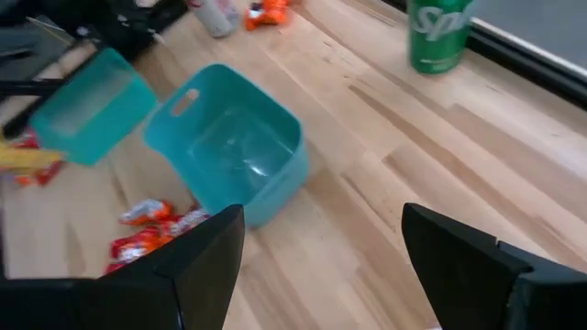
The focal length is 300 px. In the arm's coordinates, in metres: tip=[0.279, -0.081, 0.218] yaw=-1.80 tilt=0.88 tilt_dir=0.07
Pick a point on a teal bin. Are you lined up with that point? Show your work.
Teal bin: at (229, 146)
Going straight down, the gripper lands at: (383, 279)
Gap right in the image ≈ -0.193 m
Gap up in the image ≈ 0.184 m
Image right, in the arm's axes = (cos(yaw), sin(yaw)) = (cos(-1.80), sin(-1.80)) = (-0.227, -0.974)
Image up, in the arm's axes = (-sin(yaw), cos(yaw)) = (0.974, -0.227)
Move = gap right * image right + gap up * image up = -0.193 * (-0.227, -0.974) + 0.184 * (0.974, -0.227) = (0.223, 0.146) m
New position = tip + move = (0.279, -0.081) + (0.223, 0.146) = (0.502, 0.065) m
Length of the move = sqrt(0.223^2 + 0.146^2) = 0.267 m
Lined up (within 0.02 m)? 0.267 >= 0.02, so no
